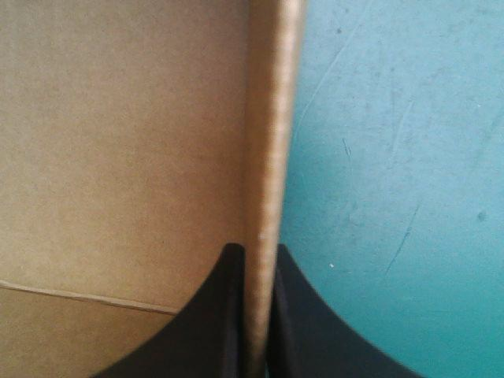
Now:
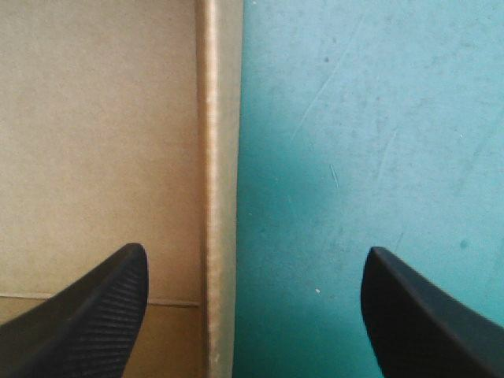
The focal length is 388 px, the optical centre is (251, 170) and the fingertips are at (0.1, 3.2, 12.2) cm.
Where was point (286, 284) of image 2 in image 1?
[299, 259]
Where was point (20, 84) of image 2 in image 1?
[42, 82]
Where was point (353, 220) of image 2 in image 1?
[366, 195]
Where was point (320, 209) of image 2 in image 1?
[333, 184]
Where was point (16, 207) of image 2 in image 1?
[40, 208]
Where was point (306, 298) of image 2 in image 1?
[320, 273]
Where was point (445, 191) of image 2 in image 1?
[462, 163]
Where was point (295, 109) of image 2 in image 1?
[307, 82]
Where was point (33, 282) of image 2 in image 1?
[58, 280]
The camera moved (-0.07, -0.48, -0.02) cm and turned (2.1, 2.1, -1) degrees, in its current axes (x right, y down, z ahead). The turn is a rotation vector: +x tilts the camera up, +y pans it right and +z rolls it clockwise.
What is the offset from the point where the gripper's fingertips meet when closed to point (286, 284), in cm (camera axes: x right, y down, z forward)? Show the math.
Same point in image 1: (299, 259)
Lens distortion: small, but the point shifts too little to triangulate reliably
Depth ≈ 20.7 cm
Right of the camera = (x - centre x) * depth / focal length = (286 - 251) * 20.7 / 388 = 1.9 cm
Down from the camera = (y - centre y) * depth / focal length = (284 - 170) * 20.7 / 388 = 6.1 cm
From the fingertips = (right, down, depth) - fingertips = (1.9, 6.1, 20.7) - (0.1, 3.2, 12.2) = (1.8, 2.9, 8.5) cm
Would the fingertips close on that exact spot? no
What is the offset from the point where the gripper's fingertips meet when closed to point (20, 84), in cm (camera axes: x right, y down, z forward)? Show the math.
Same point in image 1: (42, 82)
Lens distortion: small
With the camera's turn undone = (42, 82) rotated by (-2.1, -2.1, 1) degrees = (26, 91)
Shift in y = 91 - 84 = 7 px, too small to triangulate
Depth ≈ 19.1 cm
Right of the camera ≈ -11.2 cm
Down from the camera ≈ -4.2 cm
From the fingertips = (right, down, depth) - fingertips = (-11.2, -4.2, 19.1) - (0.1, 3.2, 12.2) = (-11.3, -7.4, 6.9) cm
Would the fingertips close on that exact spot? no
